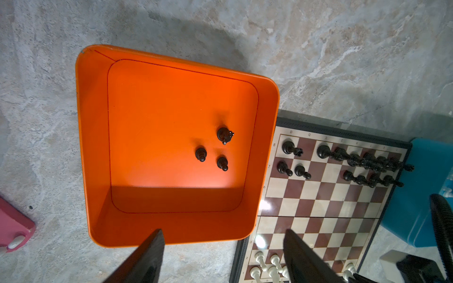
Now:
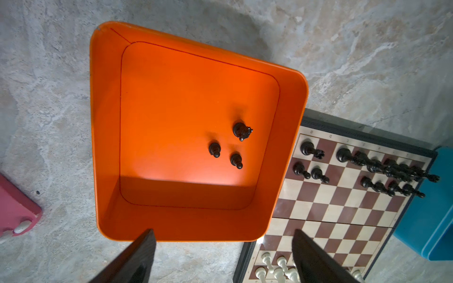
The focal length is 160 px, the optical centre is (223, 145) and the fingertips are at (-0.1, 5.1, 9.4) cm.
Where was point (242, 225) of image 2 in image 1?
[233, 225]
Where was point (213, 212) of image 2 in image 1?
[205, 215]
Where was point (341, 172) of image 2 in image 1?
[323, 167]
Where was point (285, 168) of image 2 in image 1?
[266, 167]
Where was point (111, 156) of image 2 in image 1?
[101, 167]
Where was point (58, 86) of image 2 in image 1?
[48, 104]
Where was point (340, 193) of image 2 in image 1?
[325, 188]
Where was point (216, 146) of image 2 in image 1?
[201, 151]
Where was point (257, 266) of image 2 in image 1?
[251, 266]
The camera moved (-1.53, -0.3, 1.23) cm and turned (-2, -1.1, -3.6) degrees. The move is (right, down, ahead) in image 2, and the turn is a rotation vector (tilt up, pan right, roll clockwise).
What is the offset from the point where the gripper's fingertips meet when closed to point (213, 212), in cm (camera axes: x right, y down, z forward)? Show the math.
In image 1: (205, 215)
Lens distortion: small
Without the rotation = (205, 215) rotated by (2, 1.1, 3.6) degrees = (204, 207)
Disparity in x = 204 - 213 = -9 px, too small to triangulate
Estimated depth ≈ 22.7 cm
Right of the camera ≈ -1.4 cm
Down from the camera ≈ 8.9 cm
From the fingertips = (right, down, depth) - fingertips = (-1.4, 8.9, 22.7) - (-0.1, 5.1, 9.4) = (-1.3, 3.8, 13.3) cm
Would closing now pinch that exact spot? no
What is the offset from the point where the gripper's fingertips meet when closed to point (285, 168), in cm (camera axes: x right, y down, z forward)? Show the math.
In image 1: (266, 167)
Lens distortion: small
Without the rotation = (266, 167) rotated by (2, 1.1, 3.6) degrees = (268, 164)
Disparity in x = 268 - 285 = -17 px
Pixels from centre = 268 - 223 = 45 px
Depth = (focal length · move right - pixels from centre · move ahead) / disparity = (160 · (-1.53) - 45 · 1.23) / (-17) = (-244.8 - 55.35) / (-17) = -300.15 / (-17) = 17.7 cm
Right of the camera ≈ 6.8 cm
Down from the camera ≈ 2.3 cm
From the fingertips = (right, down, depth) - fingertips = (6.8, 2.3, 17.7) - (-0.1, 5.1, 9.4) = (6.9, -2.8, 8.3) cm
Would closing now pinch that exact spot? no
